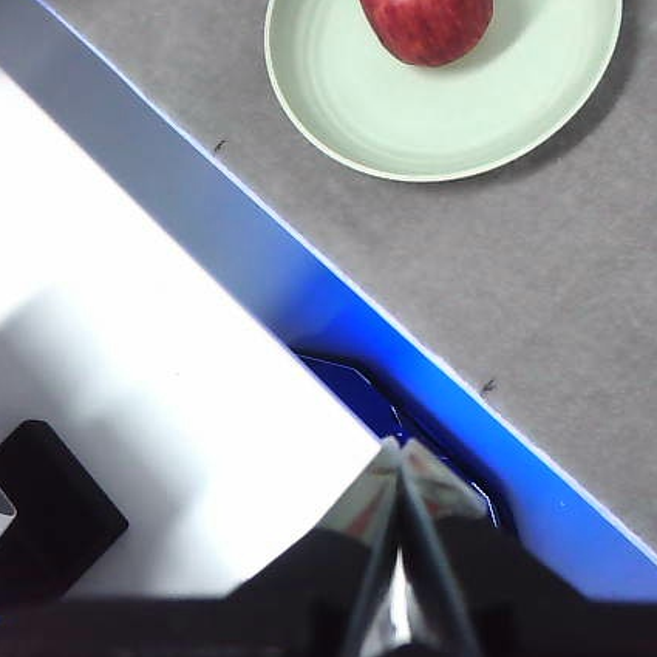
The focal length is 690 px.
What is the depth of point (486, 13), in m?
0.38
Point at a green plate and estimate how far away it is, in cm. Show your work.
Pixel: (405, 122)
Edges: (269, 70), (605, 70)
Size in pixels = 605 - 269 = 336 px
True size: about 19.0 cm
Depth = focal length * true size / size in pixels = 690 * 19.0 / 336 = 39.0 cm
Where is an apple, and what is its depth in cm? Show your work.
Pixel: (428, 6)
Edges: (365, 13), (492, 13)
Size in pixels = 492 - 365 = 127 px
True size: about 6.8 cm
Depth = focal length * true size / size in pixels = 690 * 6.8 / 127 = 36.9 cm
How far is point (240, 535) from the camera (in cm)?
37.0
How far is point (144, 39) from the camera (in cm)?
45.2
